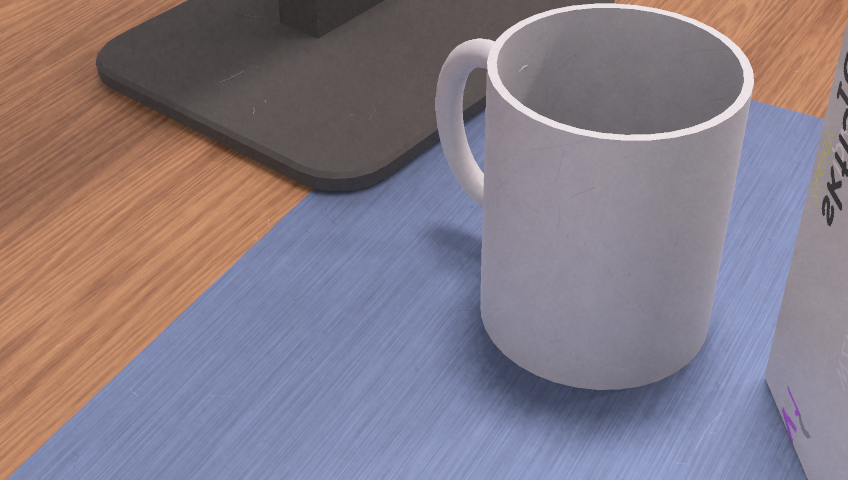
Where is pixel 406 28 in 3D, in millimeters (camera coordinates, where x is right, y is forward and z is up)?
(-8, 592, 101)

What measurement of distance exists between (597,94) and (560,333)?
90 millimetres

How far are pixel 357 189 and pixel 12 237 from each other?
0.138 metres

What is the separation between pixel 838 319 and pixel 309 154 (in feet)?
0.773

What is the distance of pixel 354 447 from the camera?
1.308 feet

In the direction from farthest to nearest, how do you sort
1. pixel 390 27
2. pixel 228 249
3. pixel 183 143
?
pixel 390 27
pixel 183 143
pixel 228 249

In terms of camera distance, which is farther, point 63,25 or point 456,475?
point 63,25

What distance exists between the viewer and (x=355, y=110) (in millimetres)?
536

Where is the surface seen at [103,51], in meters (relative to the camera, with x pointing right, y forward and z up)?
(-0.150, 0.577, 0.088)

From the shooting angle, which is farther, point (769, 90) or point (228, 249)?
point (769, 90)

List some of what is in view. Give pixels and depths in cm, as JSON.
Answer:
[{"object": "mug", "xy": [598, 204], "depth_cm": 37.0}]

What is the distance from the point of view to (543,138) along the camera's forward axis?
365mm

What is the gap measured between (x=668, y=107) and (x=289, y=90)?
7.42 inches

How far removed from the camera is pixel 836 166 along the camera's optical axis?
0.349 meters

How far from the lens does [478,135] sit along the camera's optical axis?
53.8cm

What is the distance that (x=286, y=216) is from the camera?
49.4 cm

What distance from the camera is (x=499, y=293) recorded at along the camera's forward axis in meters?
0.419

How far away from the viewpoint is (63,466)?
15.49 inches
